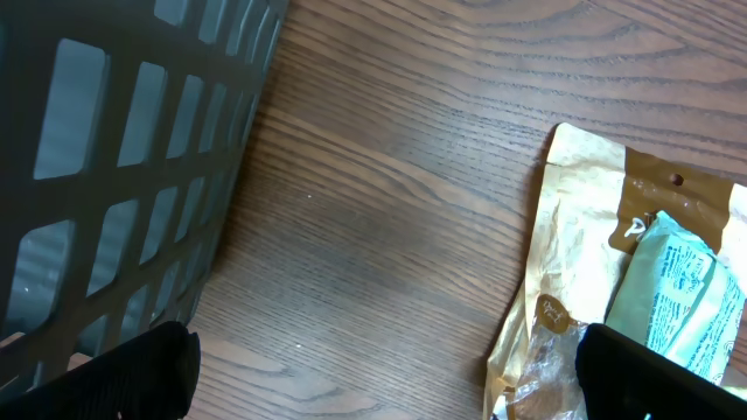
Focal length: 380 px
The gap between the jaw tips and the teal packet is about 0.186 m.
